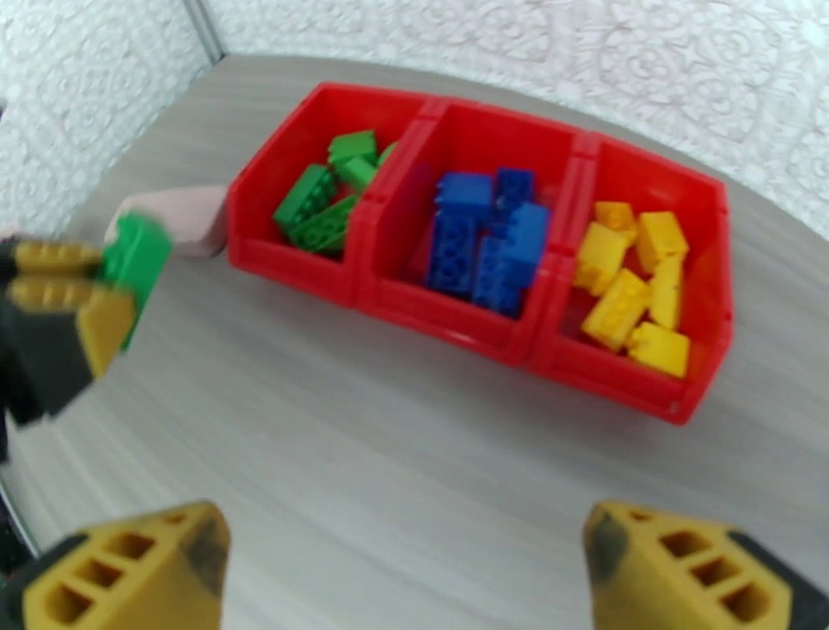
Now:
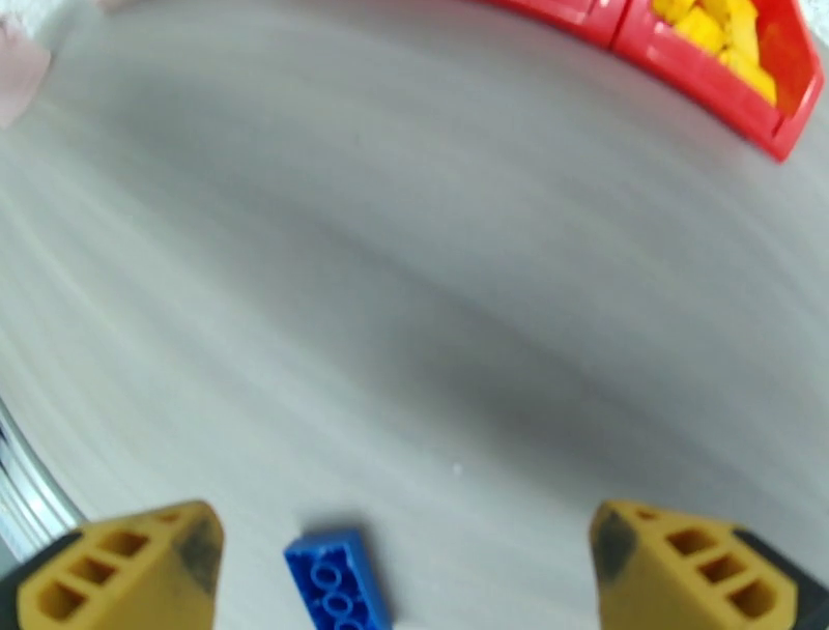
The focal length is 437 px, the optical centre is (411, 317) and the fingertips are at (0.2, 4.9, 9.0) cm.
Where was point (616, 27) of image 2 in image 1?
[529, 349]
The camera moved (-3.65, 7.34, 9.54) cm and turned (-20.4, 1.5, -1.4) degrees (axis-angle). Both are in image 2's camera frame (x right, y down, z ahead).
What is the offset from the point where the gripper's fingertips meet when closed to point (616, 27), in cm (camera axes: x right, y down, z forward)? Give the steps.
Same point in image 1: (529, 349)
Lens distortion: too large to triangulate
Depth by eye ≈ 15.6 cm
Right of the camera ≈ 10.2 cm
Down from the camera ≈ -14.3 cm
From the fingertips = (right, down, depth) − fingertips = (10.2, -14.3, 15.6) − (0.2, 4.9, 9.0) = (10.0, -19.2, 6.6) cm
Would closing now pinch that exact spot? no
